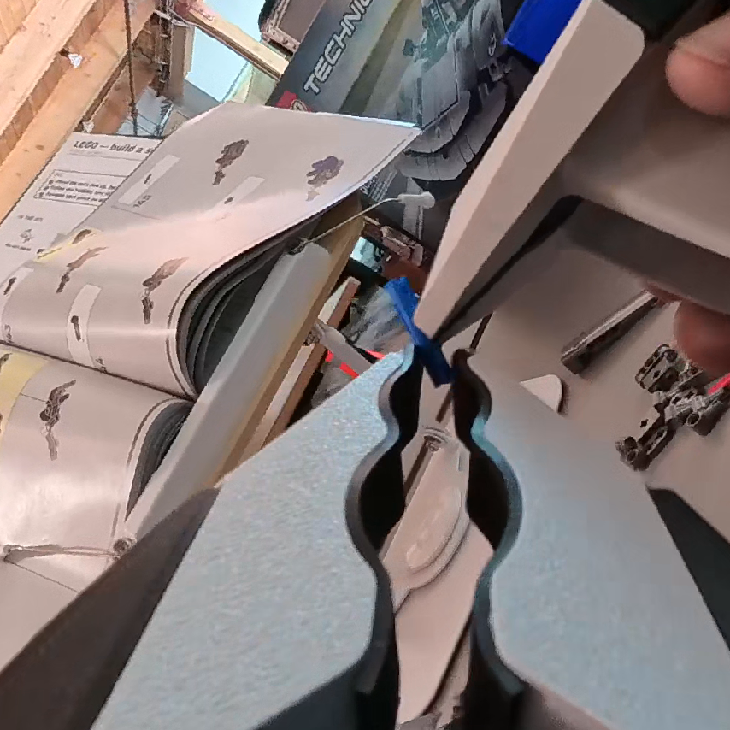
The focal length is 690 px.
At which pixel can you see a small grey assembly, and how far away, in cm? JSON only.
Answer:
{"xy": [672, 409], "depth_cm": 28.8}

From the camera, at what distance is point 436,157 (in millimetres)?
707

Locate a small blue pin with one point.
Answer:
[428, 348]

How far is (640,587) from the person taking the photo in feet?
0.24

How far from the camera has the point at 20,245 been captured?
55.0 cm

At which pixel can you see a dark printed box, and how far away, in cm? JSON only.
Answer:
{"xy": [415, 6], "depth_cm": 69.8}

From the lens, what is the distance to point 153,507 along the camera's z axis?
348 millimetres

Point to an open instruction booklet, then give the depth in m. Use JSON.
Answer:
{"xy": [42, 334], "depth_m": 0.438}

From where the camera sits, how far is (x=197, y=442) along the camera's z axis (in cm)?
36.4

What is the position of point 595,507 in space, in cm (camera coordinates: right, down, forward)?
(3.1, 1.9, 8.7)

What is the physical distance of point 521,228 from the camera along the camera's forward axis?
0.439 ft

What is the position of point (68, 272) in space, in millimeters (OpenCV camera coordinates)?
(-175, -52, 446)

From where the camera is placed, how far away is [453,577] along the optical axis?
1.326 ft

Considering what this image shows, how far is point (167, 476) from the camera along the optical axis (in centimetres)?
35.4
